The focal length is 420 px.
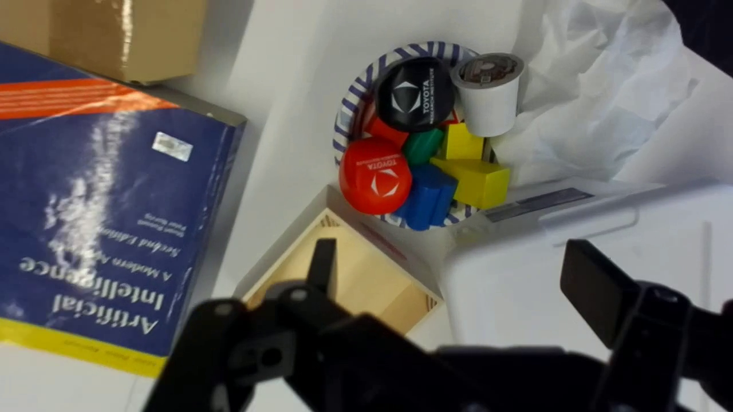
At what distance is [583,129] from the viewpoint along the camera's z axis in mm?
344

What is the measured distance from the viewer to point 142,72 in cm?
28.3

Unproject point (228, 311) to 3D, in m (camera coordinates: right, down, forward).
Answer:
(-0.036, 0.026, 0.106)

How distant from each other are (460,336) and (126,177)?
0.276 m

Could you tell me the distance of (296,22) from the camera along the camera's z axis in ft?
1.088

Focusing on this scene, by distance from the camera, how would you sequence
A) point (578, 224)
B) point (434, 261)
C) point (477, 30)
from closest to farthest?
point (578, 224) → point (477, 30) → point (434, 261)

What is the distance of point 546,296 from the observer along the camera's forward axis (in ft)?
0.968

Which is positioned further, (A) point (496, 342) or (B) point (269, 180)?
(B) point (269, 180)

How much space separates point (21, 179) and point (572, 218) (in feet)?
1.313

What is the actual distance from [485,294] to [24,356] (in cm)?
44.8

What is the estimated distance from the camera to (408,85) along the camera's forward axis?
28.2 cm

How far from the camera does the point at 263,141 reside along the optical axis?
1.187 ft

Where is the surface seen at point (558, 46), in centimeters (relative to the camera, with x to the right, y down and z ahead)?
(15.1, -13.0, 33.9)

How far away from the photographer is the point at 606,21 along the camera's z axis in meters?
0.336

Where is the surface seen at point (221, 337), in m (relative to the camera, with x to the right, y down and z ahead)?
(-0.034, 0.030, 0.096)

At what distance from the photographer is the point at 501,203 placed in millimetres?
360

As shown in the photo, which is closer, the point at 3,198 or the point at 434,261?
the point at 3,198

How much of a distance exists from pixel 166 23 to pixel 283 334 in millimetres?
244

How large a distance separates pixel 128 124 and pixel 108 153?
0.028 m

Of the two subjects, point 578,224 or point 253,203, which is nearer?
point 578,224

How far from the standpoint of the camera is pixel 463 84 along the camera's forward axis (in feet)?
0.972

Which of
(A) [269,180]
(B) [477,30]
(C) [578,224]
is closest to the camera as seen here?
(C) [578,224]

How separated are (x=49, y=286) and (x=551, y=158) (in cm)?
41.9
